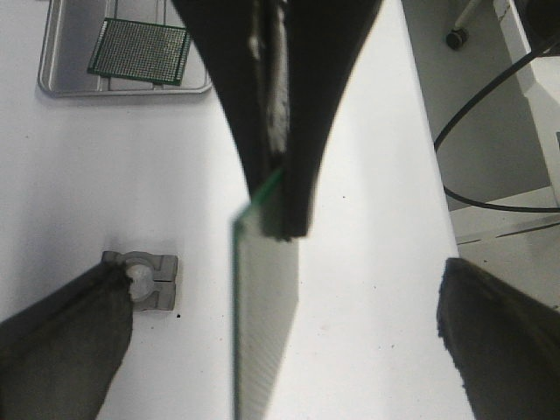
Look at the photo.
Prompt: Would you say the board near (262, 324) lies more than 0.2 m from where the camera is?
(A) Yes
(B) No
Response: (B) No

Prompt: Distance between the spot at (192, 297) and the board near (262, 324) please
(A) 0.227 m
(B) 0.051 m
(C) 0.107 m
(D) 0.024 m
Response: (A) 0.227 m

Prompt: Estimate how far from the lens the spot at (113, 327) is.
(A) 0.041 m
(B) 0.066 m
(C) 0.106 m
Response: (C) 0.106 m

